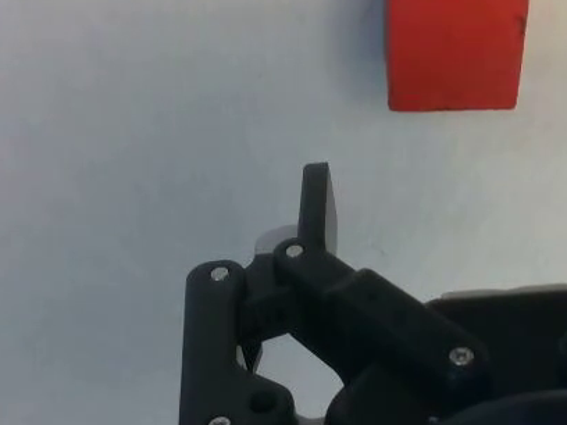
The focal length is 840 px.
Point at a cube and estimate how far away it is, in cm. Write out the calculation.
Location: (456, 21)
Endpoints: (385, 23), (526, 23)
Span in pixels = 526 − 385 = 141 px
True span ≈ 4.9 cm
Distance from the camera = focal length × true span ÷ span in pixels = 840 × 4.9 ÷ 141 = 29.2 cm
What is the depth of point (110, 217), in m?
0.41
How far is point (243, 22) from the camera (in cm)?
34.8
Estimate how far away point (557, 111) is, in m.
0.38
